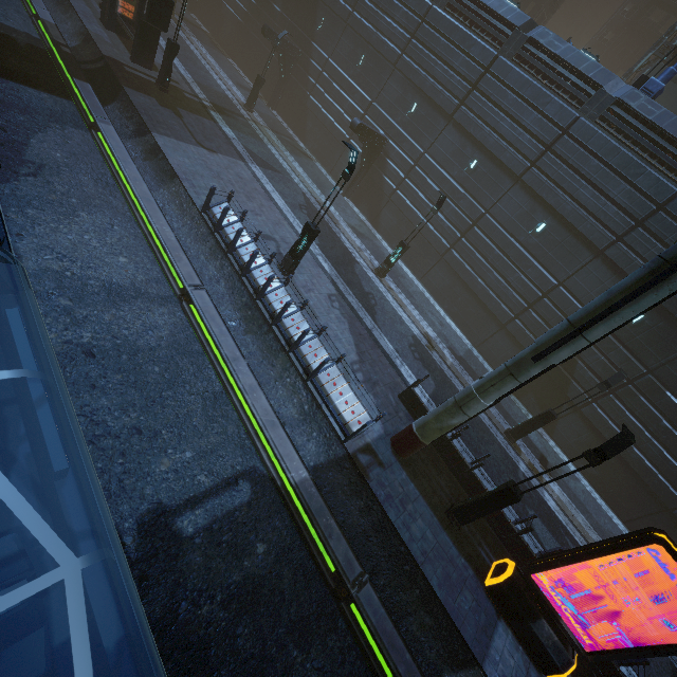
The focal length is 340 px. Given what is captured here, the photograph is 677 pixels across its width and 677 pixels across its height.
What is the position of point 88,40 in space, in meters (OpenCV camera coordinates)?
(-13.63, -16.22, 18.44)

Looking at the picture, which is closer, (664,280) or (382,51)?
(664,280)

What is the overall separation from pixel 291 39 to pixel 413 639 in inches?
1519

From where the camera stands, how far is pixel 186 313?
11430 millimetres

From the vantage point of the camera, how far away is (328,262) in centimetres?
1764

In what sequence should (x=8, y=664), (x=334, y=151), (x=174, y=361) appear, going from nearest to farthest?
(x=8, y=664) → (x=174, y=361) → (x=334, y=151)

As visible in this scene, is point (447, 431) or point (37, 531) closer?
point (37, 531)

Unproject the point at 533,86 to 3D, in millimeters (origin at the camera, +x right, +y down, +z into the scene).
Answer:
(10513, -13590, 18234)

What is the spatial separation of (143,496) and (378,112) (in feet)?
87.5

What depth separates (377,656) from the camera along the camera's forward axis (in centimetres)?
810

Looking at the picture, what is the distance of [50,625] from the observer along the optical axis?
130 inches

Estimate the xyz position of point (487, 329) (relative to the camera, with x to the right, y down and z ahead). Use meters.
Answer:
(9.45, -0.57, 21.53)

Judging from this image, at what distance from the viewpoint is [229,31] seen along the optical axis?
3322cm

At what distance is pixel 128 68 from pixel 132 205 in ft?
38.0

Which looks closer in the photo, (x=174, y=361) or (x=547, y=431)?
(x=174, y=361)

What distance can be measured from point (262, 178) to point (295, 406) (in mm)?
14625

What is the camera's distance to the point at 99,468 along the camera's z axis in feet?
24.5

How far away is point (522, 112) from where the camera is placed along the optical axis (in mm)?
18719

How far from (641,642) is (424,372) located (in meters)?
10.4

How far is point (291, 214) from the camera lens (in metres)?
18.8

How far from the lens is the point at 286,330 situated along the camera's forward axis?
39.1ft

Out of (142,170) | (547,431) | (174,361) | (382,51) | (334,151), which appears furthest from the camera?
(334,151)

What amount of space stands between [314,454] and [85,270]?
904 centimetres
